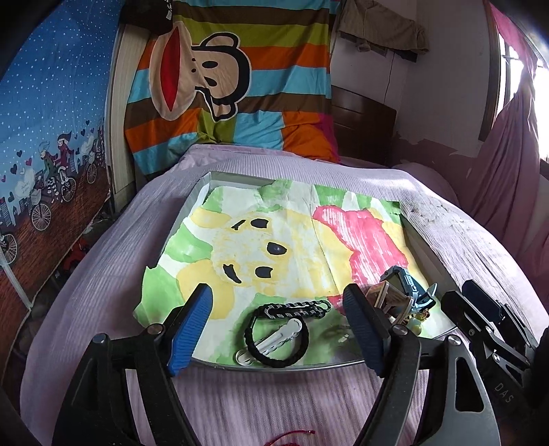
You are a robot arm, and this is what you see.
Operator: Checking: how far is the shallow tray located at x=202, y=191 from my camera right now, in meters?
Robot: 0.263 m
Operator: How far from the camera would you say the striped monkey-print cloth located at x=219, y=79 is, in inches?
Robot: 40.1 in
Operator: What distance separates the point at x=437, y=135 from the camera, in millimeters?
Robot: 1020 mm
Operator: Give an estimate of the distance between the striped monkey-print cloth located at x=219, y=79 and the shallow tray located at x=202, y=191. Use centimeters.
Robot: 118.9 cm
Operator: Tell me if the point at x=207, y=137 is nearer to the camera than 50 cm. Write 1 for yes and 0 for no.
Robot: 0
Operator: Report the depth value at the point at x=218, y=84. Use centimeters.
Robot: 102.4 cm
